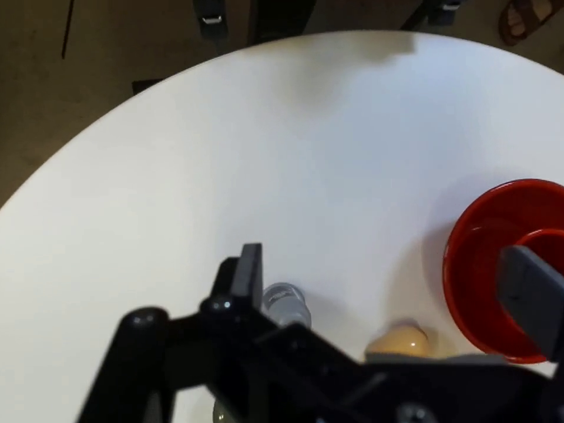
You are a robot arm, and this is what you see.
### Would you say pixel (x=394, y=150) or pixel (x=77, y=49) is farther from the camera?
pixel (x=77, y=49)

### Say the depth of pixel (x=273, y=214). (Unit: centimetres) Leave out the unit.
40.7

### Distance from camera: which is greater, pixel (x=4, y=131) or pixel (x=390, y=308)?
pixel (x=4, y=131)

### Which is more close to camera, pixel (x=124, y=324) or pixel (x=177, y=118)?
pixel (x=124, y=324)

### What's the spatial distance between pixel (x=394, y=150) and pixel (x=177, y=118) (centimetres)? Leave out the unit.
20.7

